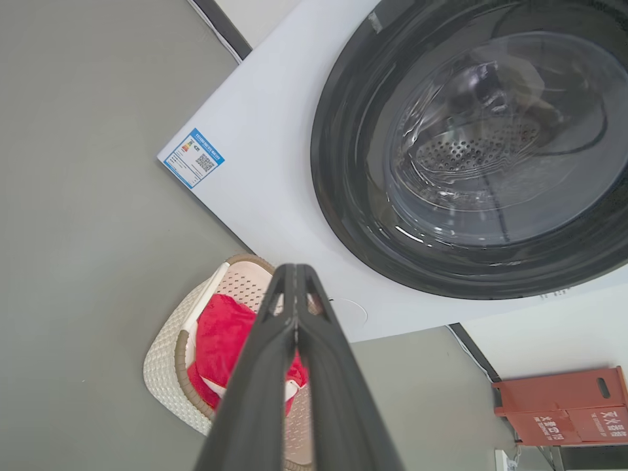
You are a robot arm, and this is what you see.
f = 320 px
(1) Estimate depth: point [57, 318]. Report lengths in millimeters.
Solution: 401
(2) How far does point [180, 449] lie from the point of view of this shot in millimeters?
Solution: 437
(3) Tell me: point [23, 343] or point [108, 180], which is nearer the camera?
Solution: point [23, 343]
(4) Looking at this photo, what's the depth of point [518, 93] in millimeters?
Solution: 430
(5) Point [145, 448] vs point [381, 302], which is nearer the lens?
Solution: point [145, 448]
